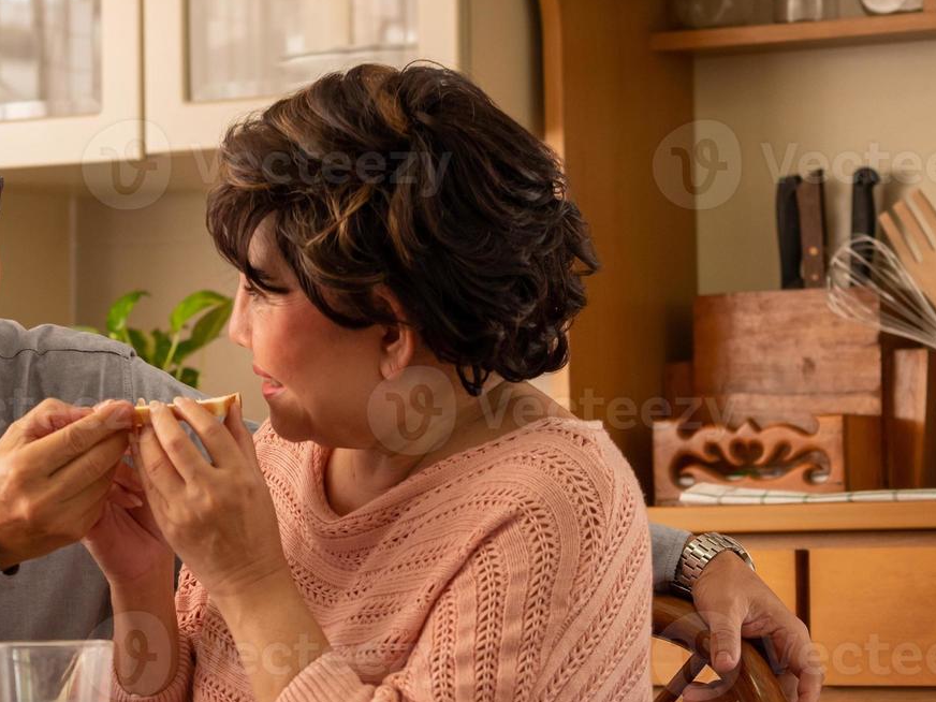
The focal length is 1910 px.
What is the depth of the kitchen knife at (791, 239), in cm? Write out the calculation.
Opposite edges: (787, 175), (790, 289)
Actual size across the view ≈ 16.8 cm
Apparent size = √((790 − 787)² + (289 − 175)²) = 114 px
Distance = focal length × actual size ÷ apparent size = 1910 × 16.8 ÷ 114 = 281.5 cm
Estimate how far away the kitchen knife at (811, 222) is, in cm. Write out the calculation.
Opposite edges: (810, 171), (815, 286)
Actual size across the view ≈ 16.9 cm
Apparent size = √((815 − 810)² + (286 − 171)²) = 115 px
Distance = focal length × actual size ÷ apparent size = 1910 × 16.9 ÷ 115 = 280.7 cm
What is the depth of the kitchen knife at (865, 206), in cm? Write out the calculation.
Opposite edges: (866, 166), (862, 237)
Actual size across the view ≈ 10.3 cm
Apparent size = √((866 − 862)² + (237 − 166)²) = 71 px
Distance = focal length × actual size ÷ apparent size = 1910 × 10.3 ÷ 71 = 277.1 cm
